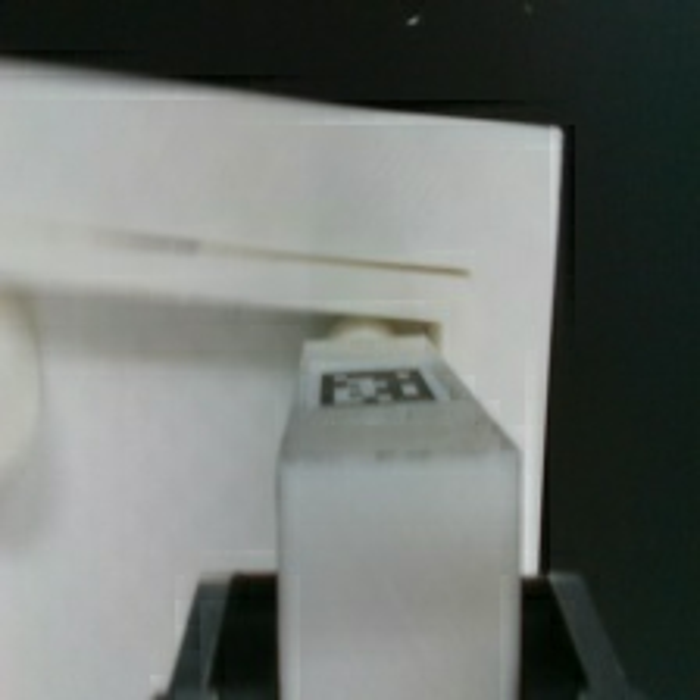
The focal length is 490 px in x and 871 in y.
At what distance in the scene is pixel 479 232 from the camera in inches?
4.71

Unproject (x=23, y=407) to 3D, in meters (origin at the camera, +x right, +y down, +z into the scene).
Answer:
(-0.096, 0.010, 0.144)

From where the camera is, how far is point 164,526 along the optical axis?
15.3 cm

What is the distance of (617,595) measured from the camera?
158 mm

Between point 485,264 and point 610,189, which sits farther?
point 610,189

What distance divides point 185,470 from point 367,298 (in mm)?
69

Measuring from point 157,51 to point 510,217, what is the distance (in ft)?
0.336

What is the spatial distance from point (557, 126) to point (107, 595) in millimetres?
159

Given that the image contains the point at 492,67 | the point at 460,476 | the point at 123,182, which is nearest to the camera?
the point at 460,476

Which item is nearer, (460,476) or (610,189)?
(460,476)

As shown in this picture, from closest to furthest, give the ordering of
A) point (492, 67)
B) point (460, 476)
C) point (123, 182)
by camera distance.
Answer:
point (460, 476) → point (123, 182) → point (492, 67)

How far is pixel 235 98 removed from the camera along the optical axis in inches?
4.59

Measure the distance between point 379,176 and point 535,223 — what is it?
0.038 meters

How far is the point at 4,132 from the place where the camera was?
0.391ft

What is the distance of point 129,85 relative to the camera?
4.63 inches

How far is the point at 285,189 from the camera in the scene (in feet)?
0.389

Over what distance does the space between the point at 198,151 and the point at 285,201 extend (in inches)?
0.85

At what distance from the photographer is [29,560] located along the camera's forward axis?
0.508 feet

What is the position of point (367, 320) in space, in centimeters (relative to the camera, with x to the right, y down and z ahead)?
(0.3, -0.3, 12.3)

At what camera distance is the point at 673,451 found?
15.4 centimetres

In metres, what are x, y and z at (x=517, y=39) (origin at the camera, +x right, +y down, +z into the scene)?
(0.047, -0.050, 0.143)

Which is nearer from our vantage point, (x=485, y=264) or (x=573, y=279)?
(x=485, y=264)

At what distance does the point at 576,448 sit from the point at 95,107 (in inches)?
5.68
